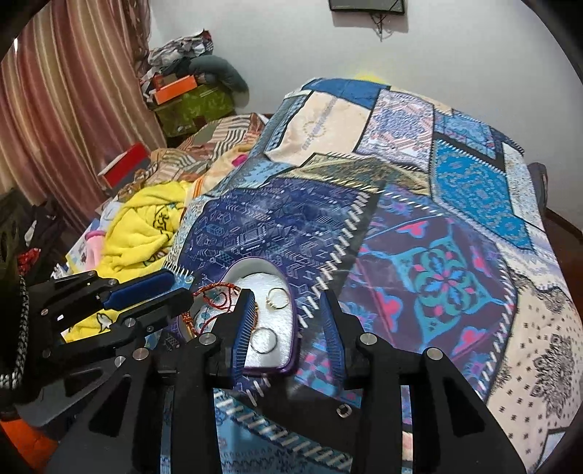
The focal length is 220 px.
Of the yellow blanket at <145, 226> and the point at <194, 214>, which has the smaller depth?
the point at <194, 214>
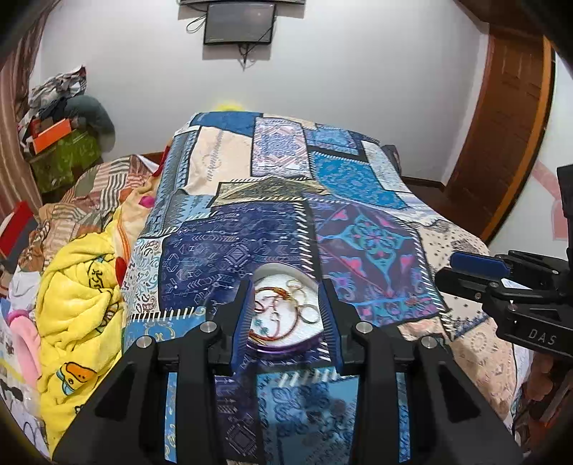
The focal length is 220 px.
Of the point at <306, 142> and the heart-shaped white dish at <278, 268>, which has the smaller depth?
the heart-shaped white dish at <278, 268>
